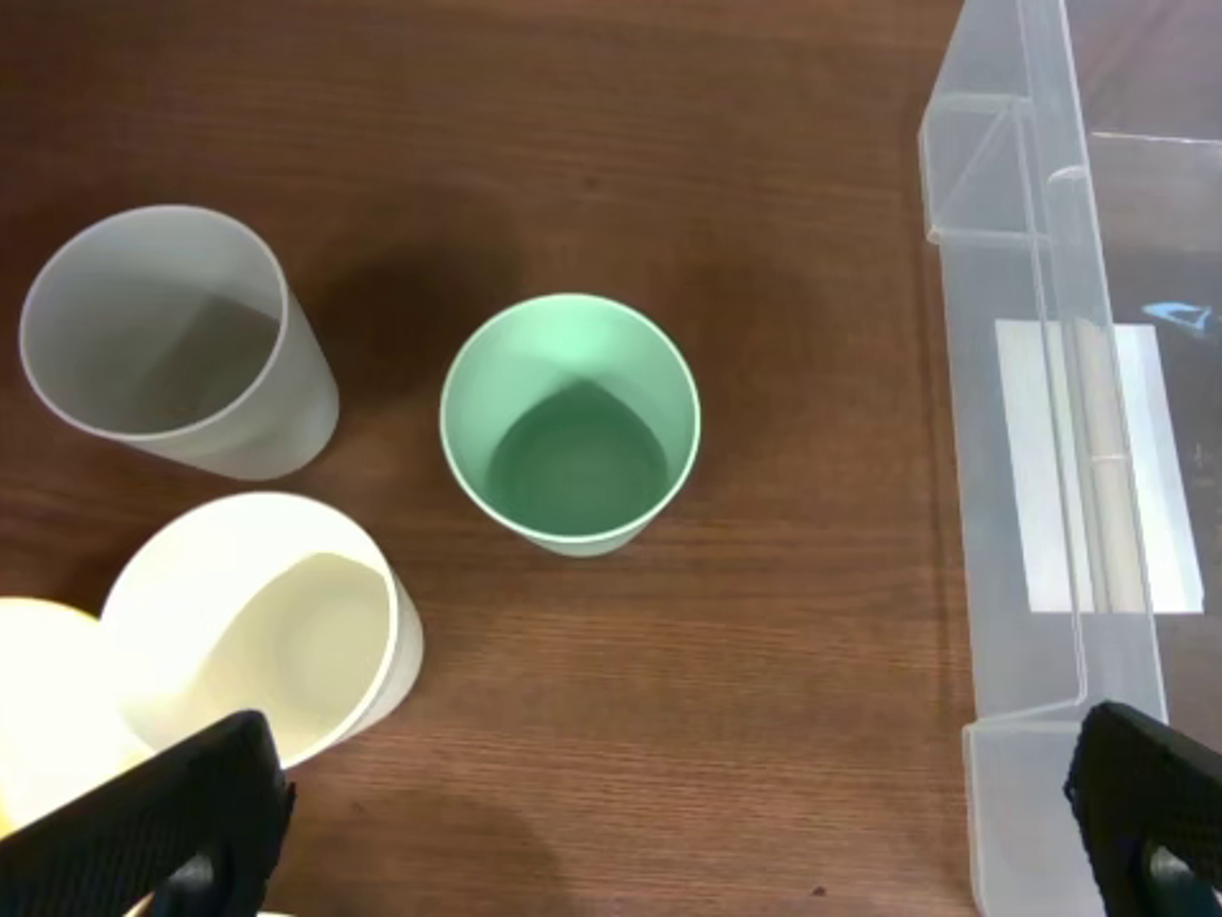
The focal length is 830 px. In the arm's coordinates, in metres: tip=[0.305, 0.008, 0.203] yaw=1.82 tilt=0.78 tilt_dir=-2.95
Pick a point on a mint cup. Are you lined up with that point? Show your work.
Mint cup: at (568, 393)
Spot straight below the gripper: (646, 742)
Error right in the image ≈ -0.033 m
Error up in the image ≈ 0.125 m
Image right, in the arm's axes = (cos(yaw), sin(yaw)) = (cos(1.82), sin(1.82)) = (-0.247, 0.969)
Image up, in the arm's axes = (-sin(yaw), cos(yaw)) = (-0.969, -0.247)
Move = error right · image right + error up · image up = -0.033 · (-0.247, 0.969) + 0.125 · (-0.969, -0.247) = (-0.113, -0.063) m
Target = tip + move = (0.305, 0.008) + (-0.113, -0.063) = (0.192, -0.055) m
Distance to move = √((-0.113)² + (-0.063)²) = 0.129 m
Lined up (within 0.02 m)? 0.129 ≥ 0.02, so no
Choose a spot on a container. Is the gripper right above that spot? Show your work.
Container: at (1213, 164)
Spot straight below the gripper: (646, 742)
Error right in the image ≈ 0.263 m
Error up in the image ≈ 0.262 m
Image right, in the arm's axes = (cos(yaw), sin(yaw)) = (cos(1.82), sin(1.82)) = (-0.247, 0.969)
Image up, in the arm's axes = (-sin(yaw), cos(yaw)) = (-0.969, -0.247)
Move = error right · image right + error up · image up = 0.263 · (-0.247, 0.969) + 0.262 · (-0.969, -0.247) = (-0.319, 0.190) m
Target = tip + move = (0.305, 0.008) + (-0.319, 0.190) = (-0.014, 0.198) m
Distance to move = √((-0.319)² + 0.190²) = 0.371 m
Lined up (within 0.02 m)? 0.371 ≥ 0.02, so no
